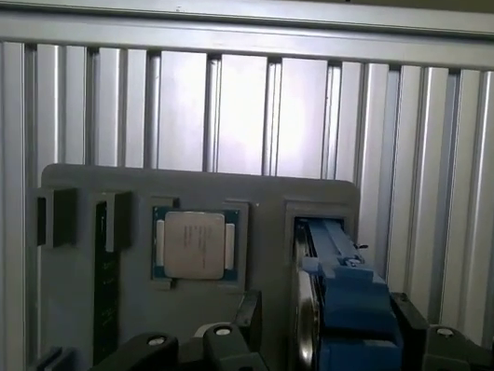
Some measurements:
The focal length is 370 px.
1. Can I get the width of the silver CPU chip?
0.04 m
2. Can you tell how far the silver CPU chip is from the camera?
0.22 m
